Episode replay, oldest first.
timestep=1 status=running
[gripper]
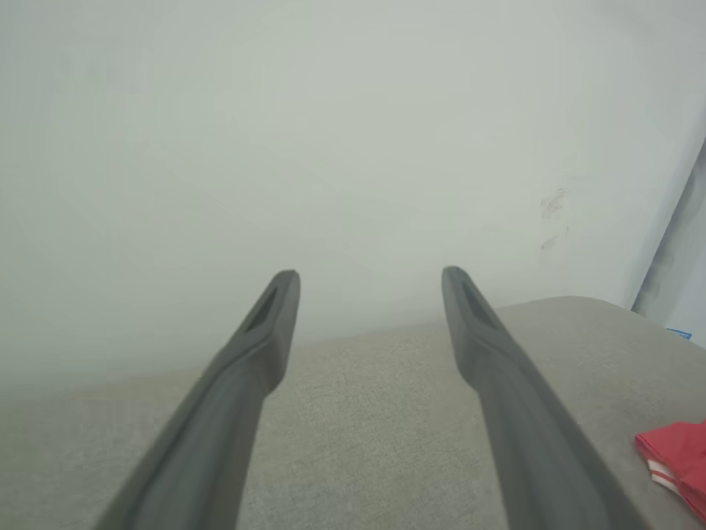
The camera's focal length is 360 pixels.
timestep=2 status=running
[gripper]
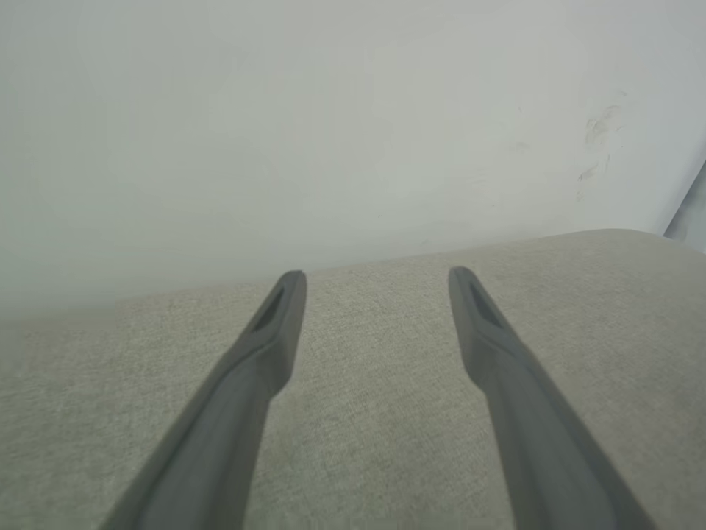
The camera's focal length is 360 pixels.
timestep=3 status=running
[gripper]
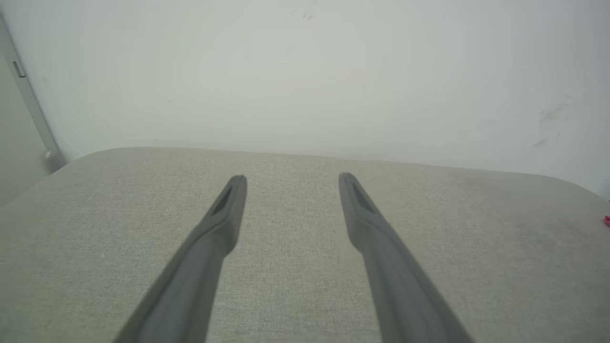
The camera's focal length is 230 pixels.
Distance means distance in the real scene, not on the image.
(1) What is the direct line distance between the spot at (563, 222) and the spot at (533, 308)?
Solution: around 8.9 inches
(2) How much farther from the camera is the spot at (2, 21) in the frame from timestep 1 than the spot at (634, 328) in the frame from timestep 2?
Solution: 3.1 inches
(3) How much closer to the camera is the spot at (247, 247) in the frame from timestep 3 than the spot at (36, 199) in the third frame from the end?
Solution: 5.5 inches
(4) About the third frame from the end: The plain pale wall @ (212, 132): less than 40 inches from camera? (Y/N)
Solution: Y
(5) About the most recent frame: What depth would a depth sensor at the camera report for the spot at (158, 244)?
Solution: around 9.7 inches
